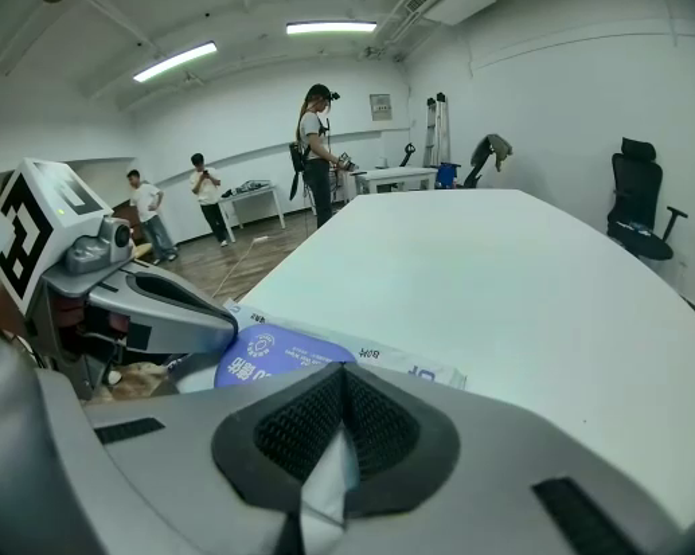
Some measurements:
Operator: Distance from the surface at (x=297, y=199) to the surface at (x=191, y=210), in m? Roughly is fine. Number only.
Robot: 2.2
Operator: Let me know how far beyond the surface at (x=518, y=186) the surface at (x=178, y=226) sits along the viewing direction. Answer in m. Roughly is fine. Number only.
Robot: 1.4
Operator: Which is the closer of the two, the surface at (x=297, y=199) or the surface at (x=390, y=406)?
Robot: surface at (x=390, y=406)
Operator: Which one is less deep in the scene, the surface at (x=191, y=210) or the surface at (x=511, y=163)?
Robot: surface at (x=511, y=163)
